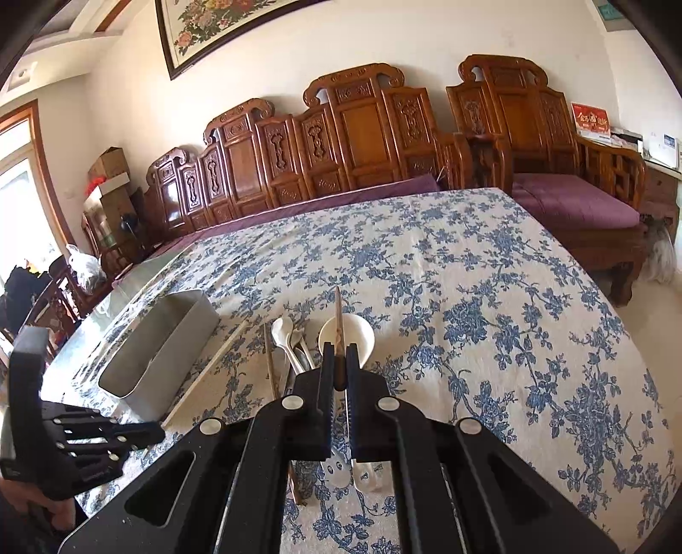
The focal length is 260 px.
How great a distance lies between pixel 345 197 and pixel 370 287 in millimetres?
877

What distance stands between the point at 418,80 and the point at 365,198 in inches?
28.08

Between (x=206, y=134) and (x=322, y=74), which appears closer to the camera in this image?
(x=322, y=74)

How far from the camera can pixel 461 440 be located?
6.0 cm

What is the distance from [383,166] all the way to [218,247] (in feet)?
2.849

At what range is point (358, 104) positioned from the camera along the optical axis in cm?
106.0

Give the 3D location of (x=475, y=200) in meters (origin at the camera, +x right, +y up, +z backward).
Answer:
(0.304, 0.195, -0.507)

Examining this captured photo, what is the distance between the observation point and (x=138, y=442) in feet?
0.477

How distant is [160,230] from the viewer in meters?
1.690

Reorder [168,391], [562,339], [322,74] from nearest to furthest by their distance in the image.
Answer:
[562,339], [168,391], [322,74]

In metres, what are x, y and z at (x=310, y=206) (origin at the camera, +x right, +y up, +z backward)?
(-0.131, 0.376, -1.169)

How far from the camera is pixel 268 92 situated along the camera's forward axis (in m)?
1.129

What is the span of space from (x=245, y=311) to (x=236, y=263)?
0.642ft

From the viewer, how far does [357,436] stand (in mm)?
69

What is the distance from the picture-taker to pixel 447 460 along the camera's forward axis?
0.064 m

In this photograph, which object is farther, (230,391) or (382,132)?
(382,132)

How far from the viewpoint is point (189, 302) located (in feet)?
1.253

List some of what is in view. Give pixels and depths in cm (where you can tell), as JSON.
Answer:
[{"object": "dark brown chopstick", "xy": [339, 315]}, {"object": "grey box", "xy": [162, 341]}, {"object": "blue flowered cloth", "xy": [490, 307], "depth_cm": 25.5}, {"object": "purple-cushioned bench", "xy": [571, 205]}]
